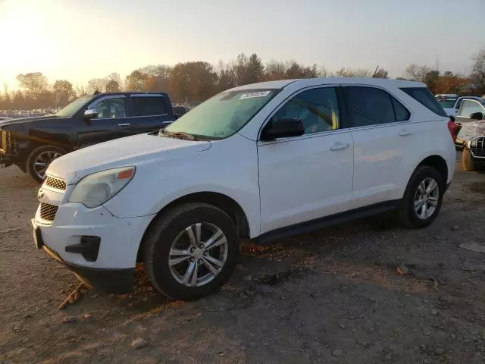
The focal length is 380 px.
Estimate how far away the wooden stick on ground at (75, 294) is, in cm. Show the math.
Endpoints: (84, 283), (60, 310)
Actual size ≈ 30.6 cm
Size in pixels = √((84 - 60)² + (310 - 283)²) = 36 px
Depth = focal length × actual size / size in pixels = 380 × 30.6 / 36 = 323.0 cm
